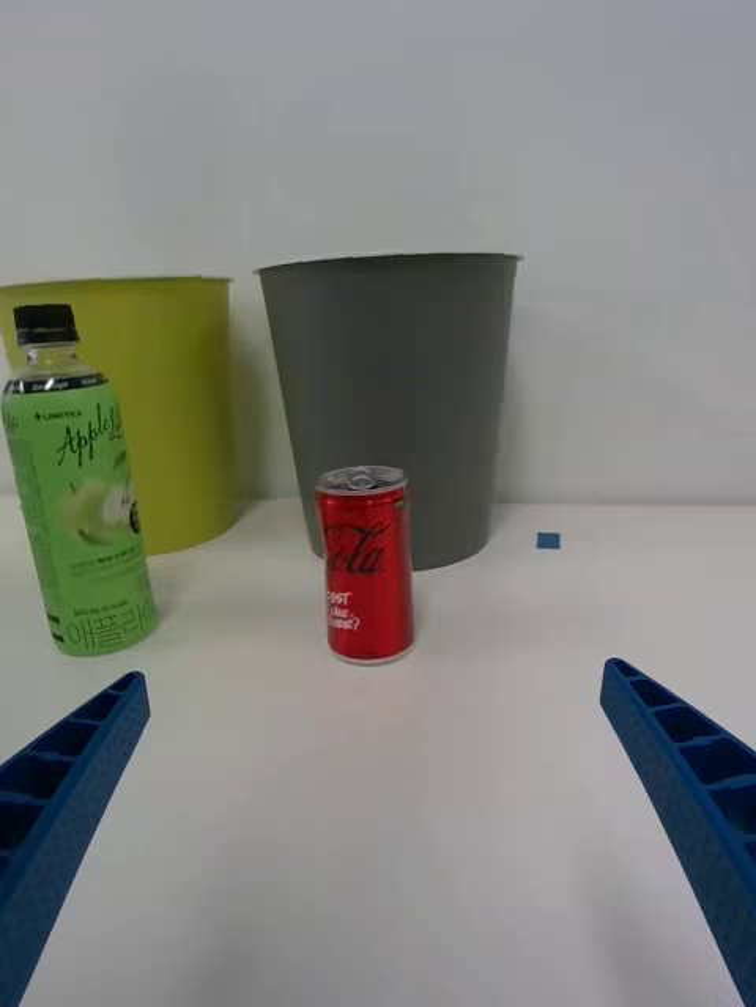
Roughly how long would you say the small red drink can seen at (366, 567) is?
Roughly 11.2 cm.
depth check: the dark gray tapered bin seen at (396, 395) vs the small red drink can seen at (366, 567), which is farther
The dark gray tapered bin.
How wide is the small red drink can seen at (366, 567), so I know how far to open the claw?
4.8 cm
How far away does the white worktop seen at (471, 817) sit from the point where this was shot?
24.7 cm.
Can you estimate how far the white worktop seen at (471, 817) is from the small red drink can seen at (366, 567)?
That's roughly 13.4 cm.
